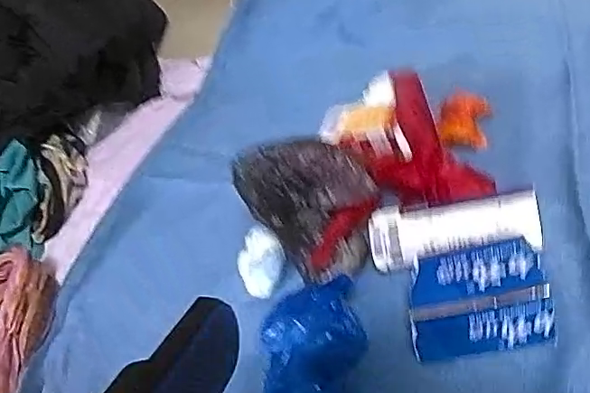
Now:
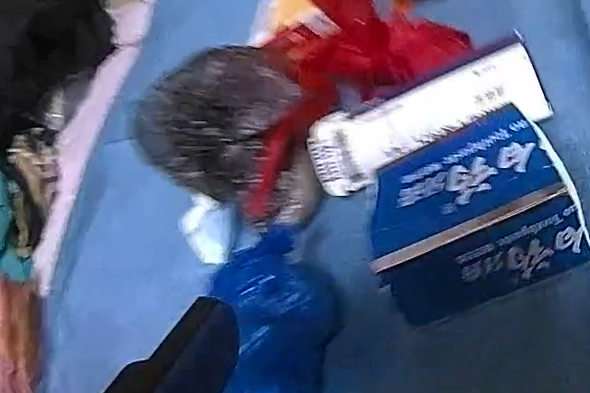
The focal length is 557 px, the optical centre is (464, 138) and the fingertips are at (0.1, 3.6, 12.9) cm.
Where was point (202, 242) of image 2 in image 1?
[256, 275]
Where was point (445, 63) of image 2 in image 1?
[476, 194]
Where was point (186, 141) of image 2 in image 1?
[271, 197]
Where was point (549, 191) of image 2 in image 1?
[538, 293]
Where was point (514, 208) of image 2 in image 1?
[514, 298]
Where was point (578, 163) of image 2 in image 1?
[555, 282]
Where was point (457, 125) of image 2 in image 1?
[478, 239]
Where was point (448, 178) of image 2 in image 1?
[473, 271]
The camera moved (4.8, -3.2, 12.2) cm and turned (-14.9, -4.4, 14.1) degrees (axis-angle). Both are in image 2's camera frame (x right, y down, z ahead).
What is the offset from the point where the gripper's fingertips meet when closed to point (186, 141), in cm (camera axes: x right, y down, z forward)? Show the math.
In image 1: (271, 197)
Lens distortion: too large to triangulate
Depth by eye ≈ 30.0 cm
Right of the camera ≈ -16.4 cm
Down from the camera ≈ 0.2 cm
From the fingertips = (right, down, depth) - fingertips = (-16.4, 0.2, 30.0) - (0.1, 3.6, 12.9) = (-16.5, -3.4, 17.1) cm
If I closed now, would that point be between the fingertips? no
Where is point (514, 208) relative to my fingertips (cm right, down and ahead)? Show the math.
In image 1: (514, 298)
Lens distortion: small
With the camera's turn undone = (514, 298) rotated by (14.9, 4.4, -14.1) degrees = (574, 130)
Disparity in y = 130 - 208 = -78 px
Pixels from centre = 130 - 138 = -8 px
Depth = (focal length · move down - pixels from centre · move ahead) / disparity = (557 · (-3.2) - (-8) · 12.2) / (-78) = (-1782.4 - (-97.6)) / (-78) = -1684.8 / (-78) = 21.6 cm
Right of the camera = (x - centre x) · depth / focal length = (514 - 464) · 21.6 / 557 = 1.9 cm
Down from the camera = (y - centre y) · depth / focal length = (208 - 138) · 21.6 / 557 = 2.7 cm
From the fingertips = (right, down, depth) - fingertips = (1.9, 2.7, 21.6) - (0.1, 3.6, 12.9) = (1.8, -0.9, 8.7) cm
If I closed now, would that point be between the fingertips? no
